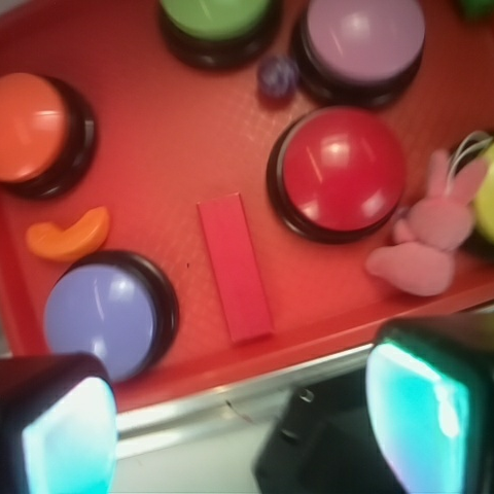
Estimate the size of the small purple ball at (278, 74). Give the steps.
Actual size: about 2.4 cm
Edge pixels: (278, 56), (278, 98)
Apparent size = 98 - 56 = 42 px
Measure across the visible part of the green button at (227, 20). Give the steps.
Actual size: about 5.3 cm
Edge pixels: (172, 20), (259, 20)
Apparent size = 259 - 172 = 87 px
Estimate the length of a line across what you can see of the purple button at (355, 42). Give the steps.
Actual size: about 6.5 cm
Edge pixels: (310, 42), (423, 42)
Apparent size = 423 - 310 = 113 px
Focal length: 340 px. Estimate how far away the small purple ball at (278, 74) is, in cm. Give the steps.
Distance from the camera = focal length * actual size / apparent size = 340 * 2.4 / 42 = 19.4 cm
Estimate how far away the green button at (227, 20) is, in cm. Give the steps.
Distance from the camera = focal length * actual size / apparent size = 340 * 5.3 / 87 = 20.7 cm
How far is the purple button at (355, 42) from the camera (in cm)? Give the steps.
Distance from the camera = focal length * actual size / apparent size = 340 * 6.5 / 113 = 19.6 cm
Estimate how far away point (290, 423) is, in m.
0.21
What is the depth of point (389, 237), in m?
0.22
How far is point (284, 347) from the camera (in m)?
0.22
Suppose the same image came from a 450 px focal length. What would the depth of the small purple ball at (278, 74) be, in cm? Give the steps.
Distance from the camera = focal length * actual size / apparent size = 450 * 2.4 / 42 = 25.7 cm
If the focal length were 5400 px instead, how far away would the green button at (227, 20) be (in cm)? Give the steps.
Distance from the camera = focal length * actual size / apparent size = 5400 * 5.3 / 87 = 329.0 cm
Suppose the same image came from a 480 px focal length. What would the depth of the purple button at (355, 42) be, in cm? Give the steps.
Distance from the camera = focal length * actual size / apparent size = 480 * 6.5 / 113 = 27.6 cm
